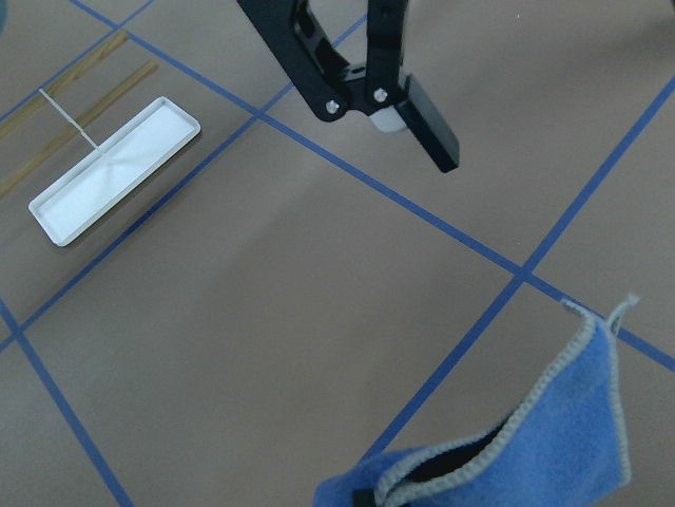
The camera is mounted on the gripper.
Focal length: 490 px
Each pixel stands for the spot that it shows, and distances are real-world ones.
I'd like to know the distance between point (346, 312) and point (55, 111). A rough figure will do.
61 centimeters
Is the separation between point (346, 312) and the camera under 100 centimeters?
Yes
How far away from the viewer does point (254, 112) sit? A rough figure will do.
66 centimeters
